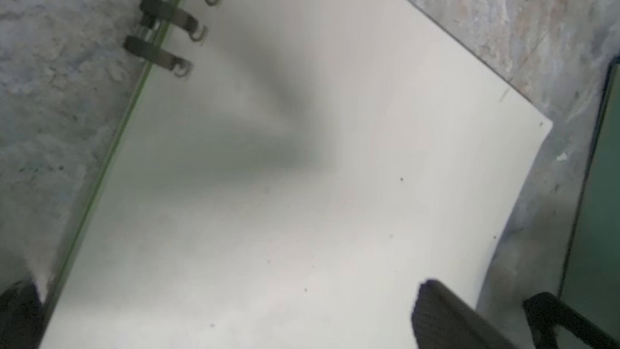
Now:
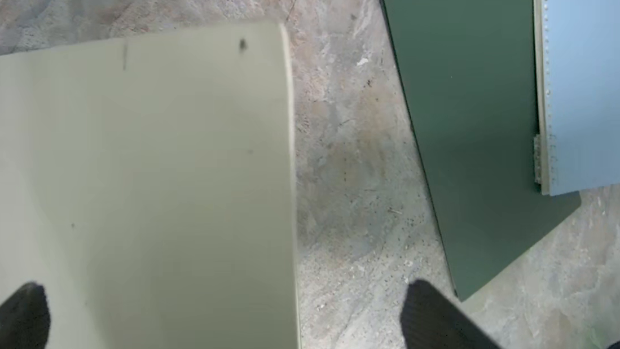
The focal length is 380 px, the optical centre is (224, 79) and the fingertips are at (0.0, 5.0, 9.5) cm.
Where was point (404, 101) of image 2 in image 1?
[572, 225]
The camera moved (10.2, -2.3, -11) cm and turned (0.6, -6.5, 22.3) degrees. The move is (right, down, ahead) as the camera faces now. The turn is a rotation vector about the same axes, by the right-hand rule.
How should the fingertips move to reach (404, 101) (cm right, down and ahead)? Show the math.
Same point in image 1: (572, 225)
Lens distortion: small
Corrected for the turn = (572, 225) rotated by (-0.6, 6.5, -22.3) degrees = (698, 78)
Shift in x = 698 - 404 = 294 px
Pixels from centre = 698 - 224 = 474 px
Depth = (focal length · move right - pixels from centre · move ahead) / shift = (380 · 10.2 - 474 · (-11)) / 294 = (3876 - (-5214)) / 294 = 9090 / 294 = 30.9 cm
Right of the camera = (x - centre x) · depth / focal length = (404 - 224) · 30.9 / 380 = 14.6 cm
Down from the camera = (y - centre y) · depth / focal length = (101 - 79) · 30.9 / 380 = 1.8 cm
From the fingertips = (right, down, depth) - fingertips = (14.6, 1.8, 30.9) - (0.0, 5.0, 9.5) = (14.6, -3.2, 21.4) cm
Between the fingers? no
